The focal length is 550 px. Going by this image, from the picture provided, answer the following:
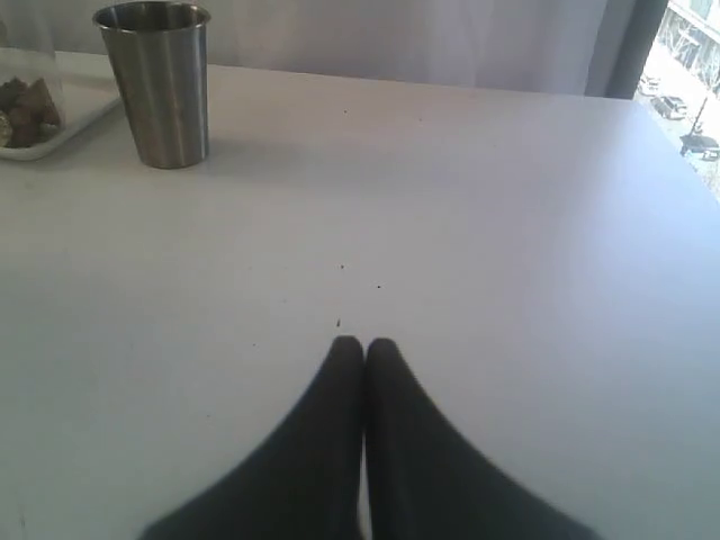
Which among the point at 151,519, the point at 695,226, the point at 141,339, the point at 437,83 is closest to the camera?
the point at 151,519

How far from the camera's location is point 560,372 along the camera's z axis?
1.063 ft

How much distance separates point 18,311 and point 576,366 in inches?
13.48

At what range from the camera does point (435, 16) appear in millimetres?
686

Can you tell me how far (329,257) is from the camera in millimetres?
406

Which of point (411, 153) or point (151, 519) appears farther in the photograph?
point (411, 153)

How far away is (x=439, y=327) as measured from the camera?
351 millimetres

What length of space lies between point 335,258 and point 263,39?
43.2cm

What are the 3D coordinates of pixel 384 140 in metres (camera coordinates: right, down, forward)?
(0.027, -0.109, 0.574)

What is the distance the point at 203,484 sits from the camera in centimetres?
26.0

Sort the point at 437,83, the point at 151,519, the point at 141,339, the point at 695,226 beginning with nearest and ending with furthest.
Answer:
1. the point at 151,519
2. the point at 141,339
3. the point at 695,226
4. the point at 437,83

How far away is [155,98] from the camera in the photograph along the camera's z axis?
17.76 inches

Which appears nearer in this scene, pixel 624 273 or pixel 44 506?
pixel 44 506

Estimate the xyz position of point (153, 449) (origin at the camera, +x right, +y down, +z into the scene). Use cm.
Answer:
(-10.0, 10.0, 27.4)

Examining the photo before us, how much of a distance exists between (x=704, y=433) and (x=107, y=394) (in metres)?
0.317

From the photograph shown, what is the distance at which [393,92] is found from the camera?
0.688m

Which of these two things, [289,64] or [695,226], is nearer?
[695,226]

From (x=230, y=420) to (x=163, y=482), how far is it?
0.138 feet

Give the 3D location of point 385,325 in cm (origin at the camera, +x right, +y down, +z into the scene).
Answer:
(1.7, 5.1, 35.0)

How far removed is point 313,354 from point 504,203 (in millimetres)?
239

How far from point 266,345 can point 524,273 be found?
0.628ft

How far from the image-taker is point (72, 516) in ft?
0.805

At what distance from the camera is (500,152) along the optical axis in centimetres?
56.1
